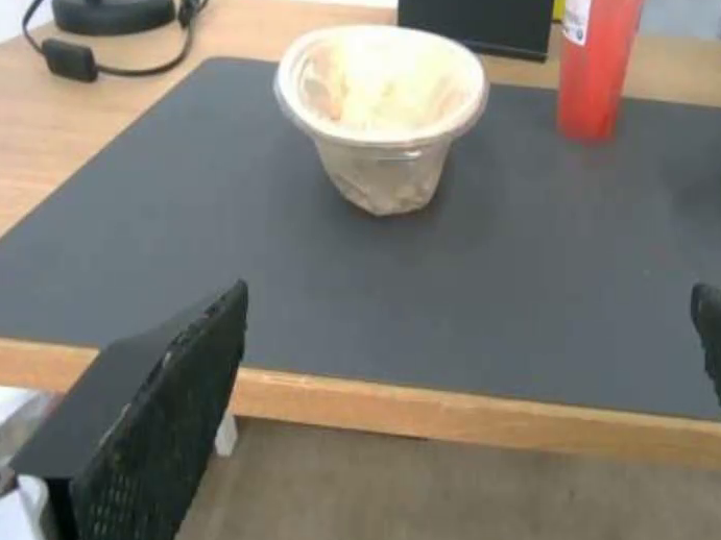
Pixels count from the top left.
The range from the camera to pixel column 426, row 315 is 30.9 centimeters.
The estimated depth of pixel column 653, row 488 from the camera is 112.8 centimeters.
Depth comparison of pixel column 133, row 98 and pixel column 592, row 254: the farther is pixel column 133, row 98.
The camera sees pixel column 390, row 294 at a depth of 32.3 centimeters.
